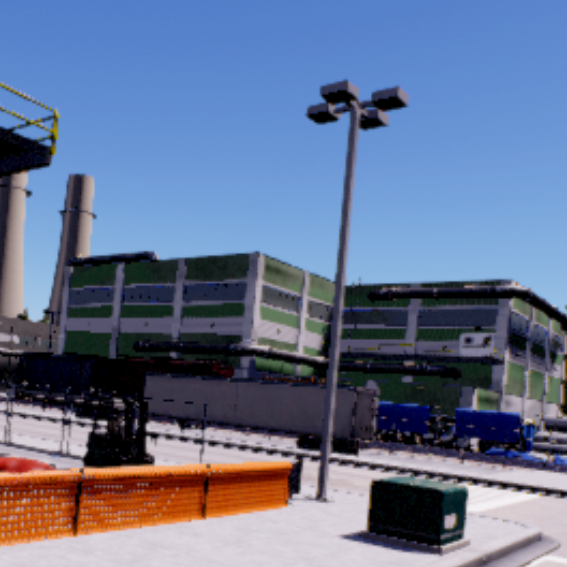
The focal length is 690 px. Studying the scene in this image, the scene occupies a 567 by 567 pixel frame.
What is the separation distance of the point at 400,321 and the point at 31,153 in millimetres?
57027

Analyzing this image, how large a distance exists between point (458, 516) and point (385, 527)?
53.7 inches

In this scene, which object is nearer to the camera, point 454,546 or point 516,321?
point 454,546

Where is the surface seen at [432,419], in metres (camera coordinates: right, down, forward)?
(11.62, 11.37, 57.14)

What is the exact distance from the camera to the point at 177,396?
42.7m

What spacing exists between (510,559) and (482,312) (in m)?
55.0

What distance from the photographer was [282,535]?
465 inches

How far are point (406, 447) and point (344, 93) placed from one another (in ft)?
101

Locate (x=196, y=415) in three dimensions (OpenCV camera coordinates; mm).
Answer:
(-5489, 8317, 41592)

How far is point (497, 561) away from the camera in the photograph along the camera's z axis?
12820 mm

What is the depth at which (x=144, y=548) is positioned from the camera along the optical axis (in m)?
9.54

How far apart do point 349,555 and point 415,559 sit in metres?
1.13

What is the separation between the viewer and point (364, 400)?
3653cm

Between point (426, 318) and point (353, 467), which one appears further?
point (426, 318)

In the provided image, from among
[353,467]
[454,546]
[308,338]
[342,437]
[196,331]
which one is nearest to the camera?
[454,546]

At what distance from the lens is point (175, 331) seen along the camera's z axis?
208 ft

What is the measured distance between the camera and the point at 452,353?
220 feet

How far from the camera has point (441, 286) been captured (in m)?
68.8

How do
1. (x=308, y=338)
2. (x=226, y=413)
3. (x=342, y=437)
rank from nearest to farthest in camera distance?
(x=342, y=437) < (x=226, y=413) < (x=308, y=338)

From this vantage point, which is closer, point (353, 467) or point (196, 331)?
point (353, 467)

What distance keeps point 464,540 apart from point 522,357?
2385 inches

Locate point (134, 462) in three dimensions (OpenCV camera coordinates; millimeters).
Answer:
(-4006, 4830, 17510)

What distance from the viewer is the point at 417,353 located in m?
68.5
